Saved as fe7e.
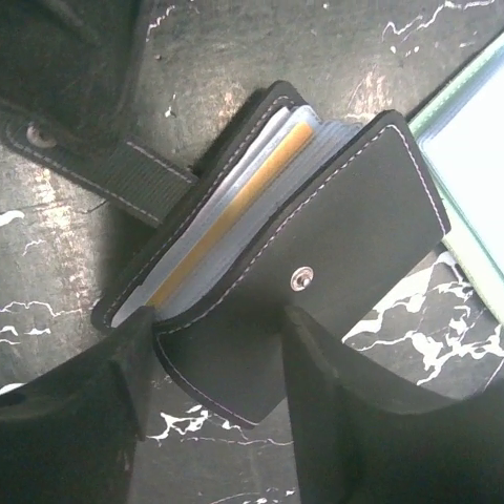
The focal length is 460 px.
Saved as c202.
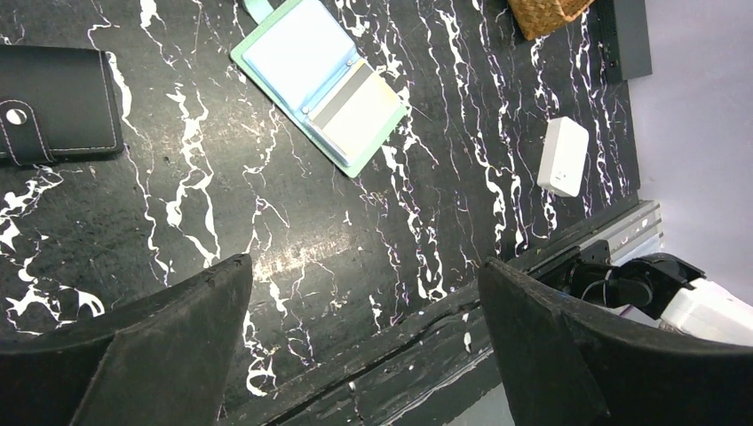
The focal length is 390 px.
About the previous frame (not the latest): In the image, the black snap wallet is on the right.
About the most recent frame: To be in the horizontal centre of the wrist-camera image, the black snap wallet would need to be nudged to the right.
